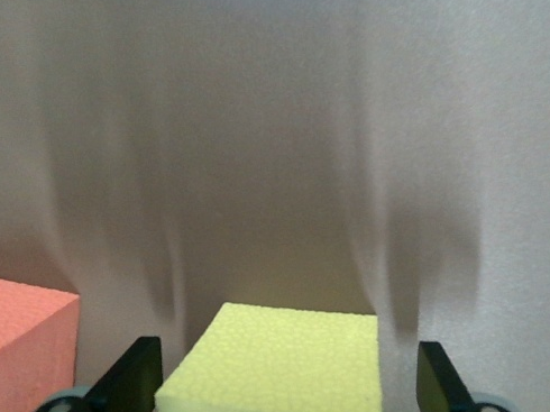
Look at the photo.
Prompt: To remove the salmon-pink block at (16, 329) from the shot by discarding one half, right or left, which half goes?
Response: left

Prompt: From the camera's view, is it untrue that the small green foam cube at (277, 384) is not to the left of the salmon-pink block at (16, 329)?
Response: no

